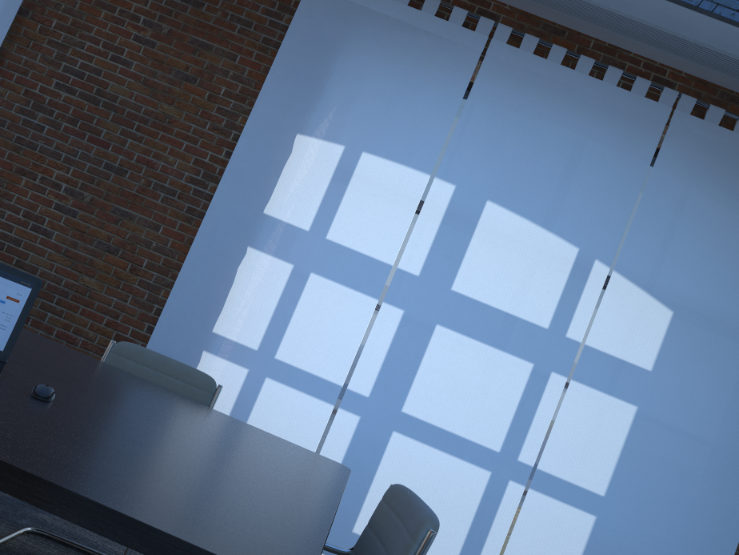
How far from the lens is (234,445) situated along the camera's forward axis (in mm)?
2392

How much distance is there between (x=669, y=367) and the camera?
462cm

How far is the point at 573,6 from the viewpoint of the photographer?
15.8ft

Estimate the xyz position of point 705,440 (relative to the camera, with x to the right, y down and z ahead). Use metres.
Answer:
(2.18, 1.06, 4.55)

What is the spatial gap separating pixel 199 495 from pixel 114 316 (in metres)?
3.51

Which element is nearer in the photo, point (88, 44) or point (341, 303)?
point (341, 303)

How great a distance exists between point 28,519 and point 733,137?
15.8ft

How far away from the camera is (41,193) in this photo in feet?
16.3

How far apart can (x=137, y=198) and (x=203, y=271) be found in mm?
724

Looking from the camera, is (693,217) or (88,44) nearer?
(693,217)

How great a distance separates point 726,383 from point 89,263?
4.34 meters

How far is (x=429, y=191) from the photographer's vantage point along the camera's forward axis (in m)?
4.82

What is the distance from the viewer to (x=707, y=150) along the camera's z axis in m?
4.83

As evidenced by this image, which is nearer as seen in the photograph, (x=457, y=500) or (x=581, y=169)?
(x=457, y=500)

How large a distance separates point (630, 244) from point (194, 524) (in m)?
4.04

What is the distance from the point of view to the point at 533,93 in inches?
193

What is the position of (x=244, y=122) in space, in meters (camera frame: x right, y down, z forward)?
(-0.87, -1.08, 5.00)

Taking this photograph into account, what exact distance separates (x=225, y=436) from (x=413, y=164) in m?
2.83

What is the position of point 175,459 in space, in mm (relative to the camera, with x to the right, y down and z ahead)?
(-507, 475, 1837)

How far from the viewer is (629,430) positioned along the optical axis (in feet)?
15.0

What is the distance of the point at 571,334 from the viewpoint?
15.3 feet
